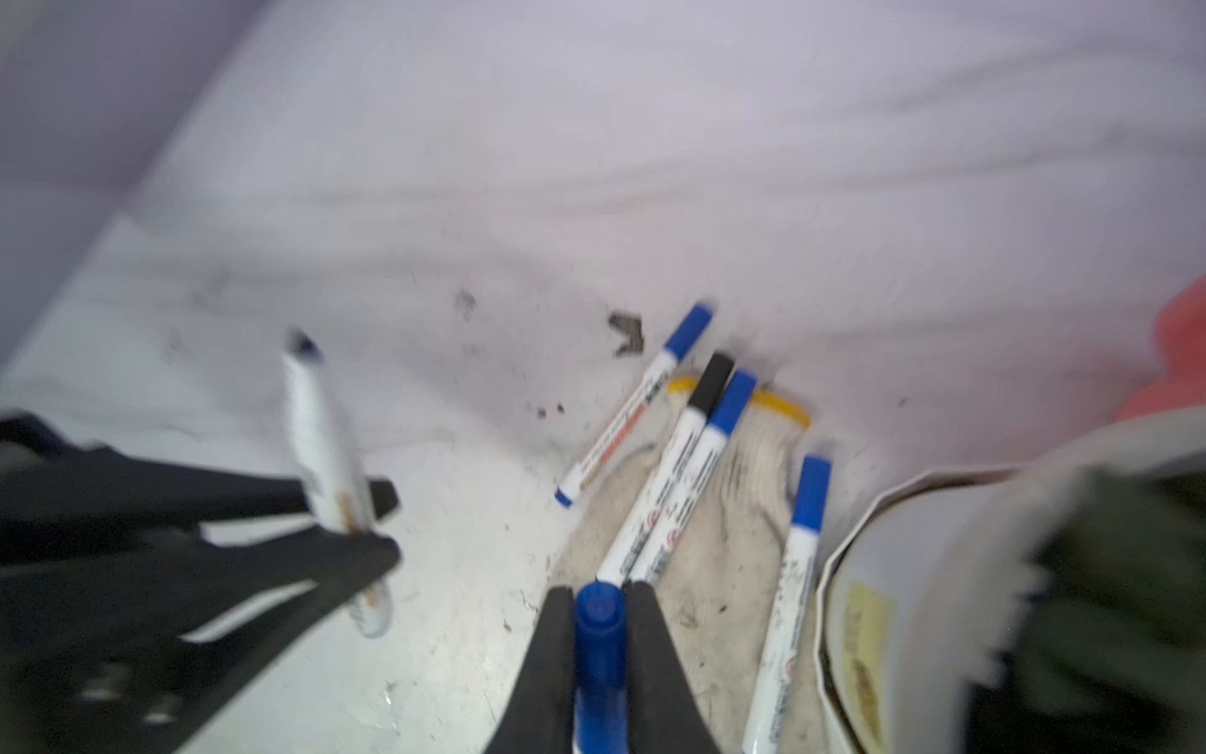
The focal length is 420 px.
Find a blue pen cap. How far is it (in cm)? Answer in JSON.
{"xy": [738, 391], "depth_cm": 22.7}
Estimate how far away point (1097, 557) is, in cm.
8.0
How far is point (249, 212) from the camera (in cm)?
38.2
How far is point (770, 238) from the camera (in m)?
0.264
